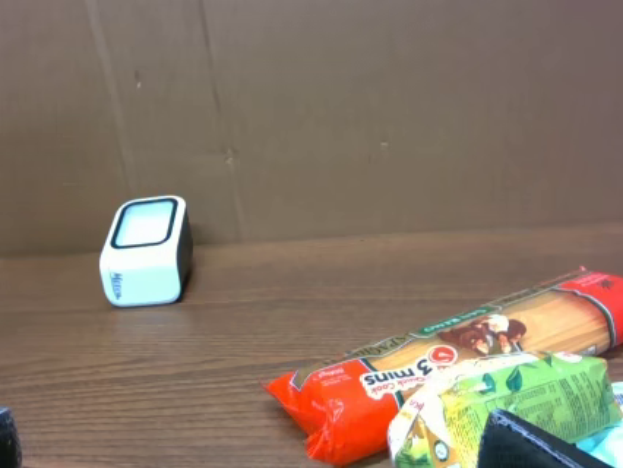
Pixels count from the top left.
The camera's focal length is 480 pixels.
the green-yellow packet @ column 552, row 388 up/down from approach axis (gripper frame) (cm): down 10.7
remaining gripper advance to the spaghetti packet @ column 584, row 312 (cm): 23.4
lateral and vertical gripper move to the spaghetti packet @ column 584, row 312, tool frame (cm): right 25.0 / down 10.9
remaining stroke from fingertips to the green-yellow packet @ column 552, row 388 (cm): 14.5
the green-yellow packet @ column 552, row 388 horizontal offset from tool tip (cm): right 17.4
